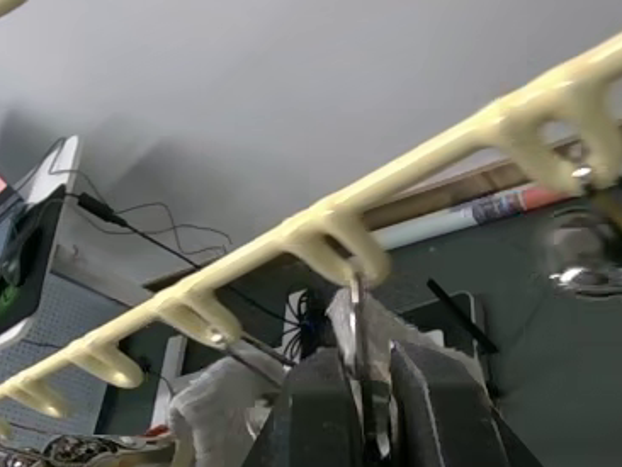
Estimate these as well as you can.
In the real scene, the spot at pixel [298, 432] and the spot at pixel [536, 165] are separated by 6.0 cm, point to point.
The camera's distance to the spot at pixel [536, 165] comes out to 10.5 cm.
A straight line from the spot at pixel [279, 447] to the spot at pixel [337, 464] would be 0.7 cm long.
The spot at pixel [279, 447] lies at roughly 6.9 cm from the camera.
The spot at pixel [272, 433] sits 7.3 cm from the camera.
In this image, the depth of the spot at pixel [337, 464] is roughly 6.6 cm.
The z-distance from the camera to the spot at pixel [298, 432] is 7.0 cm.
The distance separating the spot at pixel [272, 433] and the spot at pixel [296, 423] is roughly 0.3 cm.
